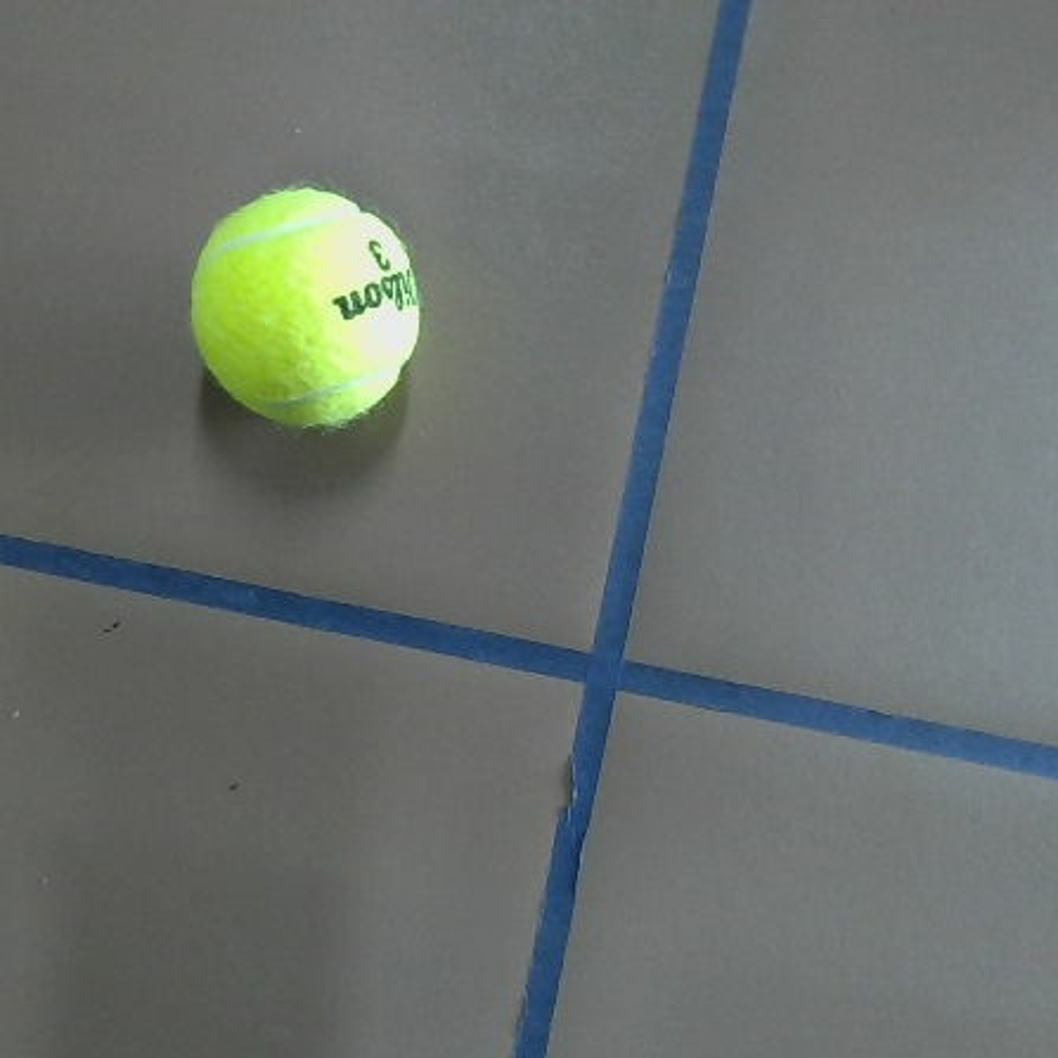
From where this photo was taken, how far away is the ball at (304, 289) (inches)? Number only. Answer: 11.8
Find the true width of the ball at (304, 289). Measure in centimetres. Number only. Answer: 6.4
